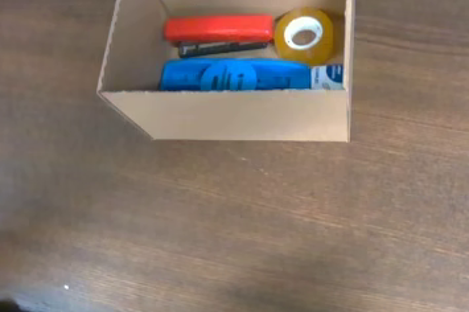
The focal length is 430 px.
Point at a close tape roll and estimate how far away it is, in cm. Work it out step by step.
Position in the image: (304, 33)
Edges: (275, 37), (333, 37)
Span in pixels = 333 - 275 = 58 px
Physical span ≈ 5.5 cm
Distance = focal length * physical span / span in pixels = 430 * 5.5 / 58 = 40.8 cm
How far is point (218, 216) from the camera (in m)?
0.393
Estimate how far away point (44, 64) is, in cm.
47.3
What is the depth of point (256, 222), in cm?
38.5
